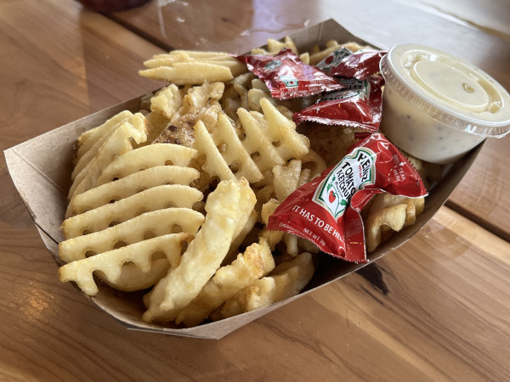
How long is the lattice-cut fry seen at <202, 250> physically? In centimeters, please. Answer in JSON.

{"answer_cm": 5.6}

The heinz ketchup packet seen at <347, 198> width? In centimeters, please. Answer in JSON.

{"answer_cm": 3.8}

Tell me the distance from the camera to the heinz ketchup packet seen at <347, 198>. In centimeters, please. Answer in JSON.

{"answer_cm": 24.5}

